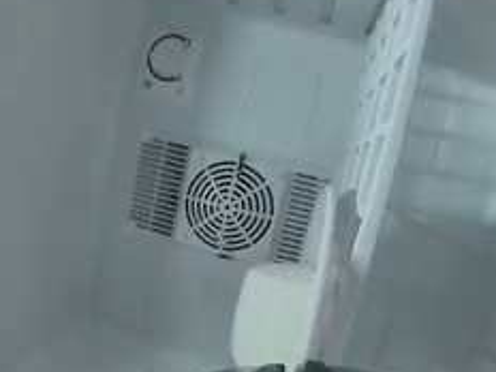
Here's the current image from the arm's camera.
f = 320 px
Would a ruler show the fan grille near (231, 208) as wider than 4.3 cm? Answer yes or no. yes
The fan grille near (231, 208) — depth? 28.6 cm
